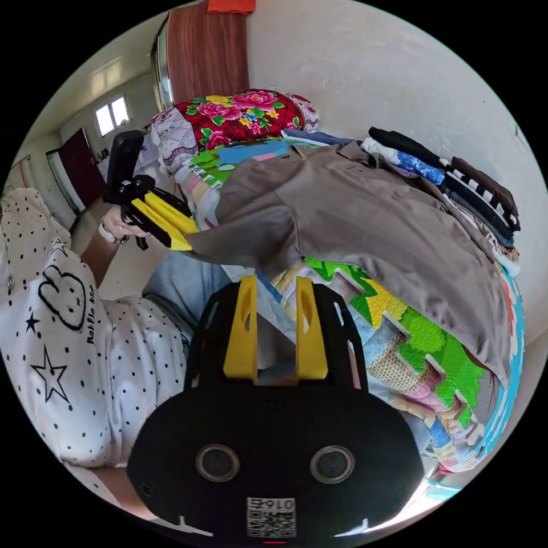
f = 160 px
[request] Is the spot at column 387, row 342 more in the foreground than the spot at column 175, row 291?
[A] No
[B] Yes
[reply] B
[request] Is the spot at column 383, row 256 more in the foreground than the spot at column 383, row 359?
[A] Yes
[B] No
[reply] B
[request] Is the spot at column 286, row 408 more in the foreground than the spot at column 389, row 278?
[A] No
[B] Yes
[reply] B
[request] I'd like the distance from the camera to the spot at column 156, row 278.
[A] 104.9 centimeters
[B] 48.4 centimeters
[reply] B
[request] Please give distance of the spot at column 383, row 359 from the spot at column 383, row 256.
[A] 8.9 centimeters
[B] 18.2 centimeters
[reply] B
